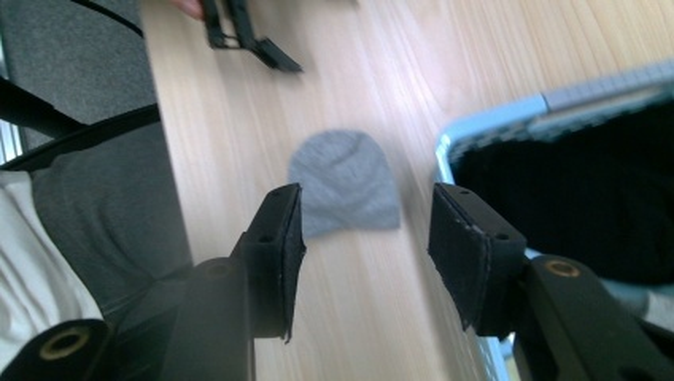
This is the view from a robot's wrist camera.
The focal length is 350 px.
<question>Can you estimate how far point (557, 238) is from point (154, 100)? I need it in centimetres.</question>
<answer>Roughly 106.4cm</answer>
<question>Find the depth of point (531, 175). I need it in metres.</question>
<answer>Roughly 0.251m</answer>
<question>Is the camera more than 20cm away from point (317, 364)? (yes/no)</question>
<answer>Yes</answer>
